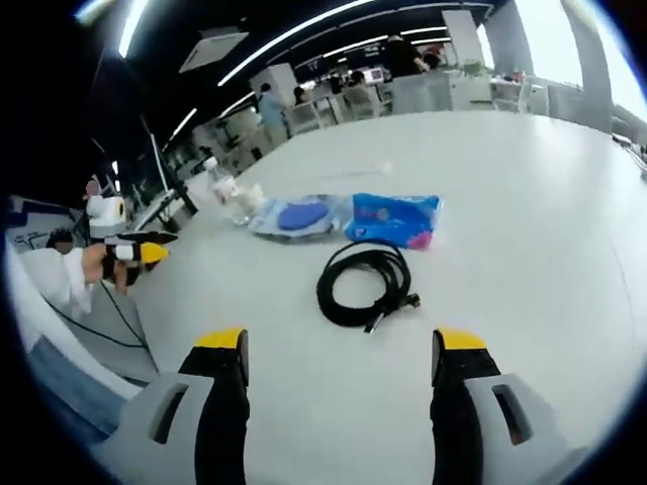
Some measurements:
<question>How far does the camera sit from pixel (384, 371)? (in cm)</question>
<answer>approx. 16.1cm</answer>
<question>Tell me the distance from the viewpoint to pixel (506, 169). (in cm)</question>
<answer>approx. 30.6cm</answer>
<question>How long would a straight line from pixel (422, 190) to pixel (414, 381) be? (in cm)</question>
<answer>approx. 29.9cm</answer>
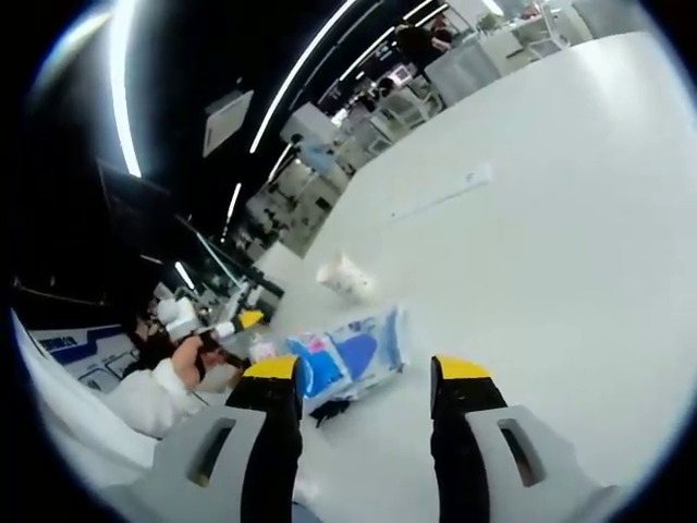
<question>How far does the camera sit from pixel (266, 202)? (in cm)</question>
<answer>approx. 479.4cm</answer>
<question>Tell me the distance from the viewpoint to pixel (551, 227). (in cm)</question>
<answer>approx. 19.1cm</answer>
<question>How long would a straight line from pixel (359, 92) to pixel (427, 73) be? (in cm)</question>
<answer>approx. 237.5cm</answer>
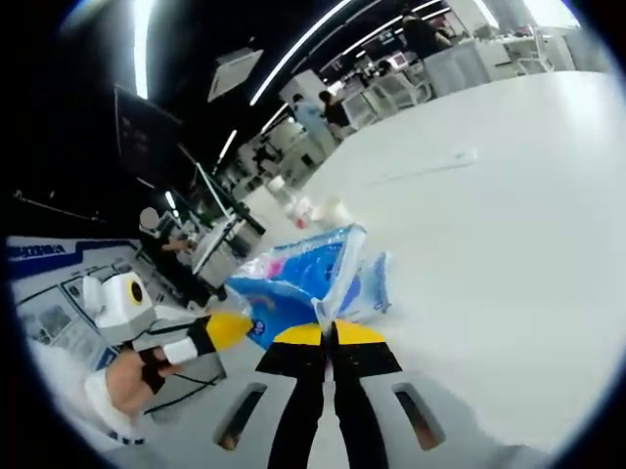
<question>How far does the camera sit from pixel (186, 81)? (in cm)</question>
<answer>approx. 201.5cm</answer>
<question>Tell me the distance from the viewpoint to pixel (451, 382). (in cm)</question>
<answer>approx. 12.6cm</answer>
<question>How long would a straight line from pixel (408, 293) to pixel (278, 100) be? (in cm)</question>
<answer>approx. 537.3cm</answer>
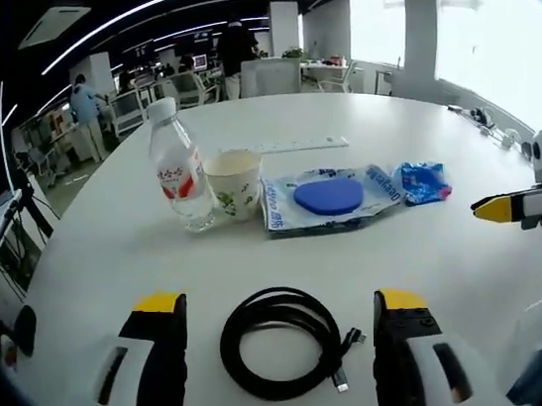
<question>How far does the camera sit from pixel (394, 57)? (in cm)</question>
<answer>approx. 221.7cm</answer>
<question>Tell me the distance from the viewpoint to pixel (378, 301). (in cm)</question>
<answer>approx. 9.1cm</answer>
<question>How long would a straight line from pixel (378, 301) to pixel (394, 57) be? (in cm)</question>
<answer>approx. 362.1cm</answer>
